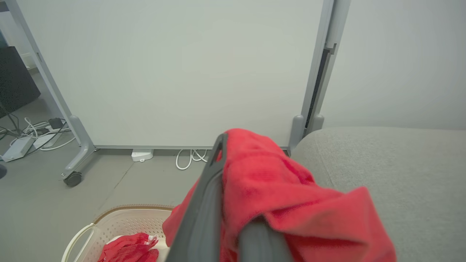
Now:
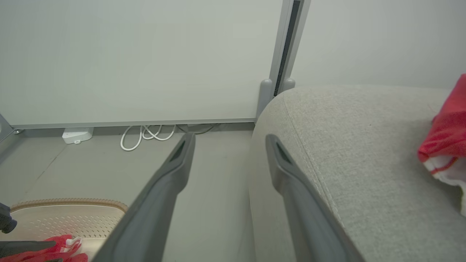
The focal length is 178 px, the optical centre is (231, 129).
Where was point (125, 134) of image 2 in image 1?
[178, 156]
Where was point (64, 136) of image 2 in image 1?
[132, 155]
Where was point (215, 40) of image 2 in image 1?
[257, 86]
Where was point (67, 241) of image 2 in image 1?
[149, 236]
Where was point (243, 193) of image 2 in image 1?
hidden
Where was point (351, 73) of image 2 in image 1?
[376, 109]
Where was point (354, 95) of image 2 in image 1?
[370, 139]
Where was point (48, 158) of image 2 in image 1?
[121, 172]
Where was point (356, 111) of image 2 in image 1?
[369, 153]
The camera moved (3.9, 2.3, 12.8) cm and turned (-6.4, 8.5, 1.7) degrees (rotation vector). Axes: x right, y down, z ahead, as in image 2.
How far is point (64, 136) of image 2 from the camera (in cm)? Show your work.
In image 1: (132, 155)
Lens distortion: too large to triangulate
Estimated depth ≈ 64.2 cm
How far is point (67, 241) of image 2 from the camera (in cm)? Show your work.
In image 1: (149, 236)
Lens distortion: too large to triangulate
Estimated depth ≈ 32.9 cm
